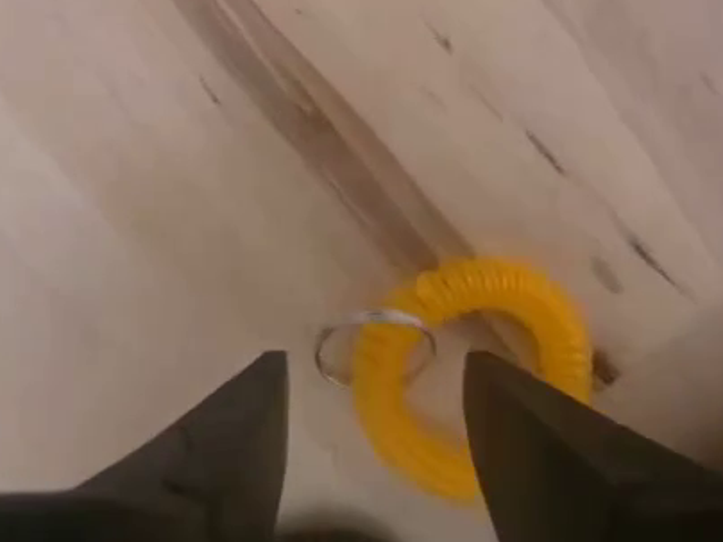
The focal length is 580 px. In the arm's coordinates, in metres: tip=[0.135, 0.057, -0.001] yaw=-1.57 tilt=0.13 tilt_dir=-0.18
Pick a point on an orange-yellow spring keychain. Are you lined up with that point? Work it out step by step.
Orange-yellow spring keychain: at (484, 283)
Spot straight below the gripper: (378, 367)
Gap right in the image ~ 0.020 m
Gap up in the image ~ 0.017 m
Image right, in the arm's axes = (cos(yaw), sin(yaw)) = (cos(-1.57), sin(-1.57)) = (0.001, -1.000)
Image up, in the arm's axes = (-sin(yaw), cos(yaw)) = (1.000, 0.001)
Move = gap right * image right + gap up * image up = 0.020 * (0.001, -1.000) + 0.017 * (1.000, 0.001) = (0.017, -0.020) m
New position = tip + move = (0.135, 0.057) + (0.017, -0.020) = (0.152, 0.037) m
Distance to move = sqrt(0.017**2 + (-0.020)**2) = 0.026 m
Lined up (within 0.02 m)? 0.026 >= 0.02, so no
